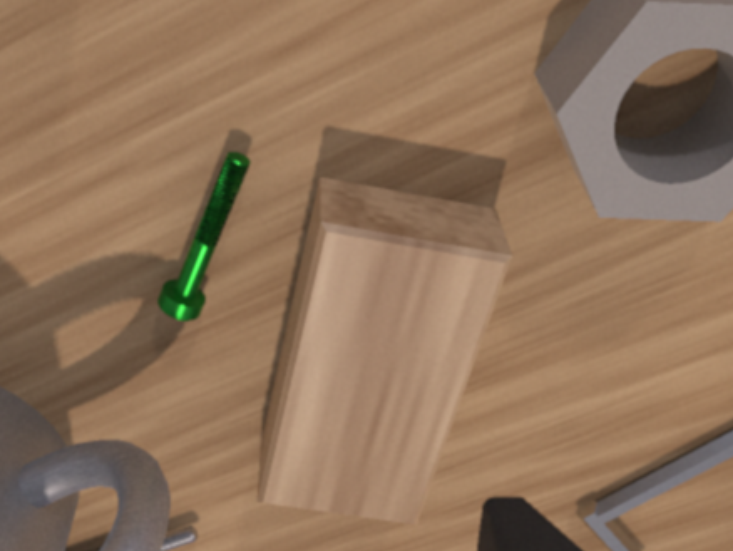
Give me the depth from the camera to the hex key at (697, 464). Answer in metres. Roughly 0.232 m
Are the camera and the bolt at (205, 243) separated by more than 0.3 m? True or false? False
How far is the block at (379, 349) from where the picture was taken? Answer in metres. Roughly 0.191 m
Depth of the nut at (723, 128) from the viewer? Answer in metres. Roughly 0.182 m
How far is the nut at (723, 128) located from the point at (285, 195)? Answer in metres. Roughly 0.083 m
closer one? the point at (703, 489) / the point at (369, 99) The point at (369, 99)
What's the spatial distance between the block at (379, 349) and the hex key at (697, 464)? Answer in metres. Roughly 0.090 m
